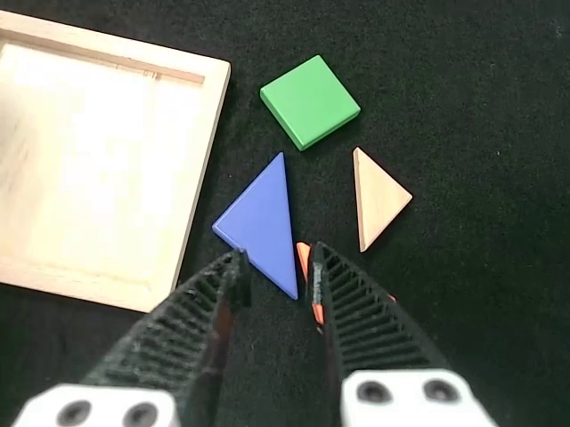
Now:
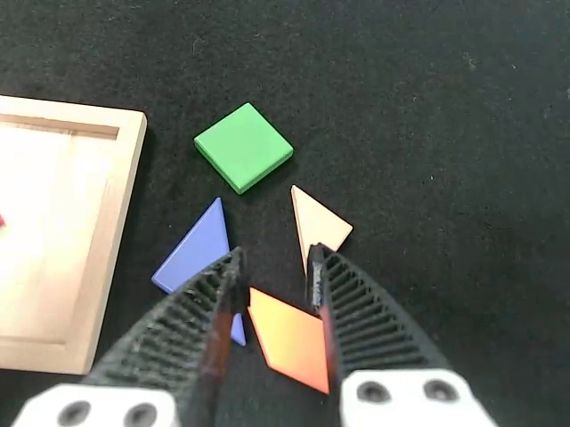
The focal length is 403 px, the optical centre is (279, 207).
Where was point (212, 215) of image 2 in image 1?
[273, 170]
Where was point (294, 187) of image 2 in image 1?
[357, 149]
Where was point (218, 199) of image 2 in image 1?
[281, 154]
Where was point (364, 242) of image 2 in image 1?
[421, 213]
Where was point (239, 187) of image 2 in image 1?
[302, 143]
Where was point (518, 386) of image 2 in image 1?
[554, 367]
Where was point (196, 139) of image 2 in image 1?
[262, 89]
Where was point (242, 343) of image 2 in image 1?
[294, 297]
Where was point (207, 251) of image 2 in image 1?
[267, 206]
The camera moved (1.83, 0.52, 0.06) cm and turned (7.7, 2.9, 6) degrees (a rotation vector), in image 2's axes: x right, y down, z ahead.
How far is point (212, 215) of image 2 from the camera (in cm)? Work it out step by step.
In image 1: (273, 170)
Lens distortion: small
With the camera's turn undone = (273, 170) rotated by (-7.7, -2.9, -6) degrees = (252, 226)
Disparity in x = 252 - 212 = 40 px
Pixels from centre = 252 - 279 = -27 px
Depth = (focal length * move right - pixels from centre * move ahead) / disparity = (403 * 1.83 - (-27) * 0.06) / 40 = (737.49 - (-1.62)) / 40 = 739.11 / 40 = 18.5 cm
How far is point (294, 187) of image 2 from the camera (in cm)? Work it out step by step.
In image 1: (357, 149)
Lens distortion: small
With the camera's turn undone = (357, 149) rotated by (-7.7, -2.9, -6) degrees = (332, 197)
Disparity in x = 332 - 294 = 38 px
Pixels from centre = 332 - 279 = 53 px
Depth = (focal length * move right - pixels from centre * move ahead) / disparity = (403 * 1.83 - 53 * 0.06) / 38 = (737.49 - 3.18) / 38 = 734.31 / 38 = 19.3 cm
